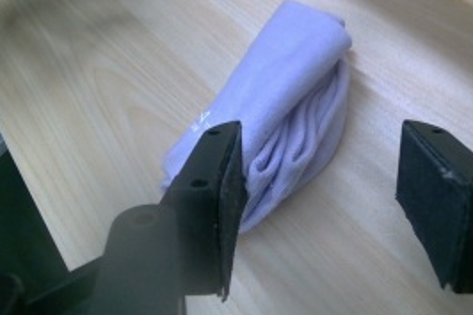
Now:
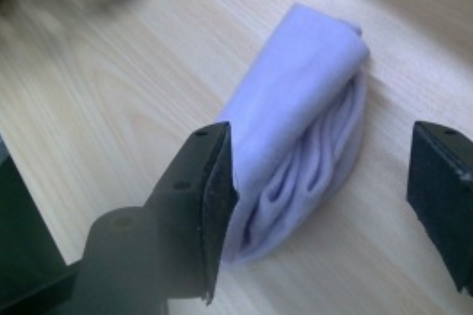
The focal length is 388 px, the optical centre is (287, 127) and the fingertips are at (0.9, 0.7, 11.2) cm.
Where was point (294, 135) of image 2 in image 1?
[282, 112]
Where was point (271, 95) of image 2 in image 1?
[260, 80]
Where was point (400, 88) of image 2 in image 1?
[381, 78]
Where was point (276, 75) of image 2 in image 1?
[265, 63]
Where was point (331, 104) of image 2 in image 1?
[317, 87]
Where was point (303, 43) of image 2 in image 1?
[291, 34]
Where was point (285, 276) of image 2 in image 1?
[271, 252]
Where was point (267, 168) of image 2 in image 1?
[256, 141]
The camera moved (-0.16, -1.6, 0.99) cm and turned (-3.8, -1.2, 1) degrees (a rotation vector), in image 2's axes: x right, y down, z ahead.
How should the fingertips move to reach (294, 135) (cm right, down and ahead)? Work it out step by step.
Same point in image 1: (282, 112)
Lens distortion: small
With the camera's turn undone = (282, 112) rotated by (3.8, 1.2, -1) degrees = (290, 86)
Disparity in y = 86 - 135 = -49 px
Pixels from centre = 86 - 127 = -41 px
Depth = (focal length * move down - pixels from centre * move ahead) / disparity = (388 * (-1.6) - (-41) * 0.99) / (-49) = (-620.8 - (-40.59)) / (-49) = -580.21 / (-49) = 11.8 cm
Right of the camera = (x - centre x) * depth / focal length = (294 - 287) * 11.8 / 388 = 0.2 cm
Down from the camera = (y - centre y) * depth / focal length = (135 - 127) * 11.8 / 388 = 0.2 cm
From the fingertips = (right, down, depth) - fingertips = (0.2, 0.2, 11.8) - (0.9, 0.7, 11.2) = (-0.7, -0.5, 0.6) cm
Between the fingers? maybe
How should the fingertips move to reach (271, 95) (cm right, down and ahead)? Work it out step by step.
Same point in image 1: (260, 80)
Lens distortion: small
With the camera's turn undone = (260, 80) rotated by (3.8, 1.2, -1) degrees = (267, 54)
Disparity in y = 54 - 95 = -41 px
Pixels from centre = 54 - 127 = -73 px
Depth = (focal length * move down - pixels from centre * move ahead) / disparity = (388 * (-1.6) - (-73) * 0.99) / (-41) = (-620.8 - (-72.27)) / (-41) = -548.53 / (-41) = 13.4 cm
Right of the camera = (x - centre x) * depth / focal length = (271 - 287) * 13.4 / 388 = -0.6 cm
Down from the camera = (y - centre y) * depth / focal length = (95 - 127) * 13.4 / 388 = -1.1 cm
From the fingertips = (right, down, depth) - fingertips = (-0.6, -1.1, 13.4) - (0.9, 0.7, 11.2) = (-1.5, -1.8, 2.2) cm
Between the fingers? no
